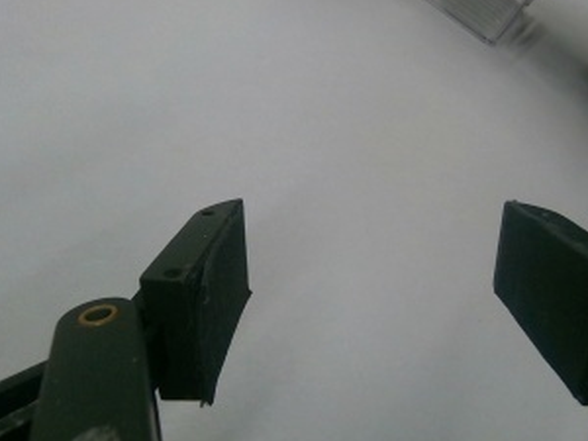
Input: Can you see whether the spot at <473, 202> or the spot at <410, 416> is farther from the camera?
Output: The spot at <473, 202>.
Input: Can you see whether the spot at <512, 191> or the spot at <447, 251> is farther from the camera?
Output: The spot at <512, 191>.
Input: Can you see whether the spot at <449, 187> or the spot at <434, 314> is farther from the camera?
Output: The spot at <449, 187>.
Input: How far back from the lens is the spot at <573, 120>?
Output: 303 mm.
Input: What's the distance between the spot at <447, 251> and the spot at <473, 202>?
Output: 41 mm.
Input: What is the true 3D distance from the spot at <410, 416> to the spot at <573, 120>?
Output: 264 mm.
